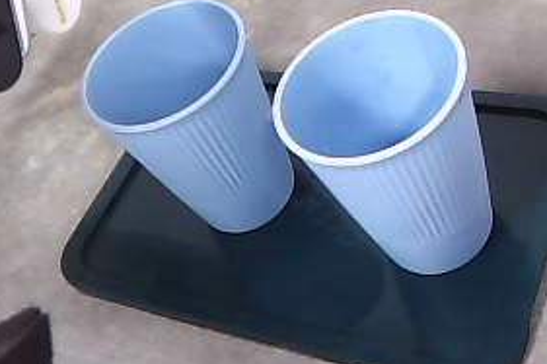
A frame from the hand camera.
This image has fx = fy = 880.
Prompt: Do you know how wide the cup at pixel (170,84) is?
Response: Probably around 7.3 centimetres.

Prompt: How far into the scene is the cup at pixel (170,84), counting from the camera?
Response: I'd estimate 45.4 centimetres.

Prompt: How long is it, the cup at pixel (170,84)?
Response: It measures roughly 12.0 centimetres.

